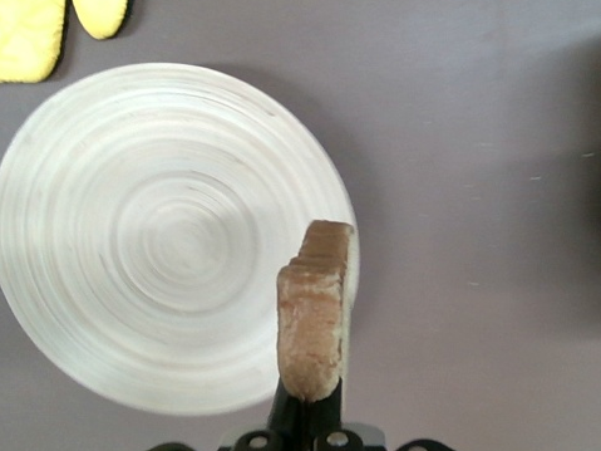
Question: What depth does the camera see the toast seen at 313,308 at in metres? No need to be exact. Just the number.
Answer: 0.13

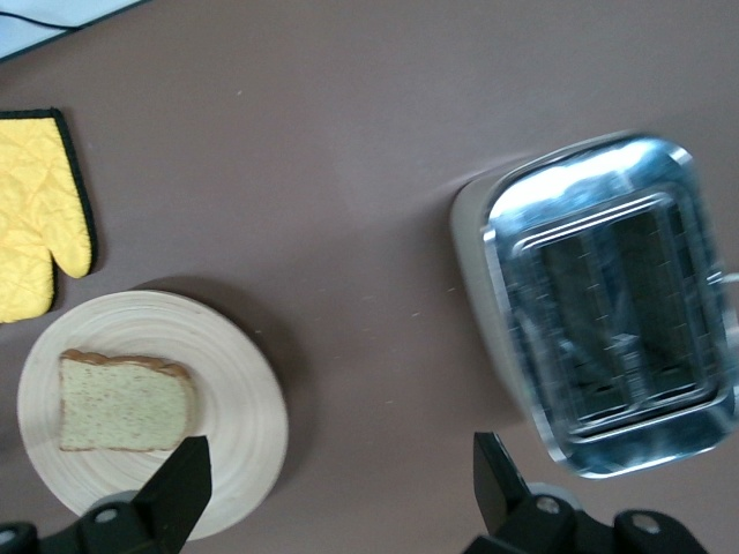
Question: What depth does the camera see the spot at pixel 224,432 at in metres? No need to be exact. Just the number.
Answer: 0.52

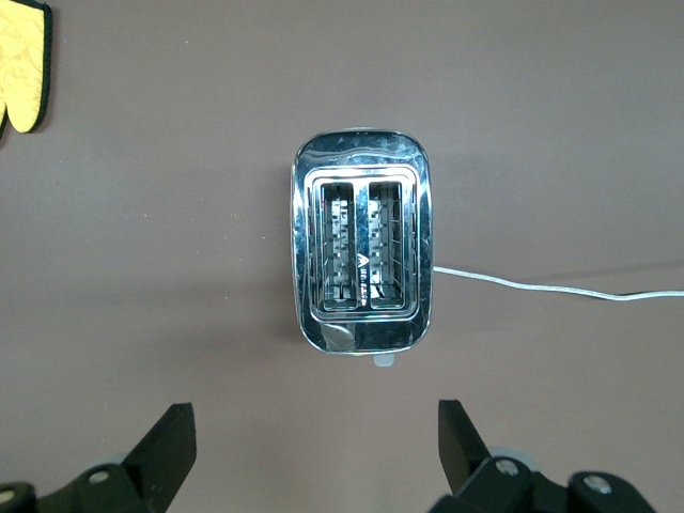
Question: What depth does the camera see the toaster seen at 363,252 at in metres? No need to be exact. Just the number.
Answer: 0.45

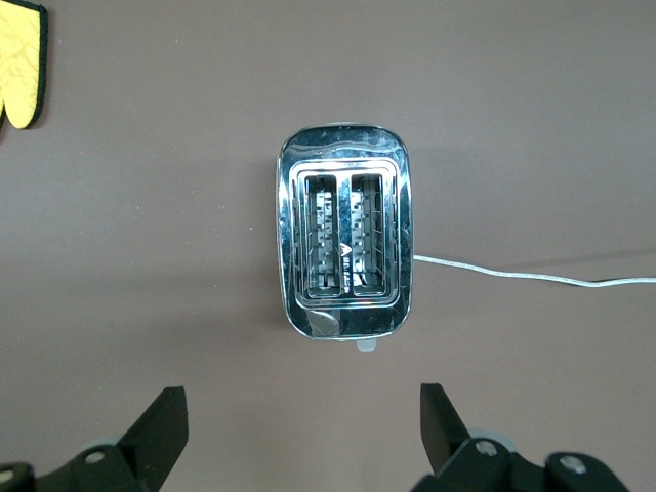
Question: What depth does the camera see the spot at pixel 599,59 at in metres? No need to be exact. Just the number.
Answer: 0.61

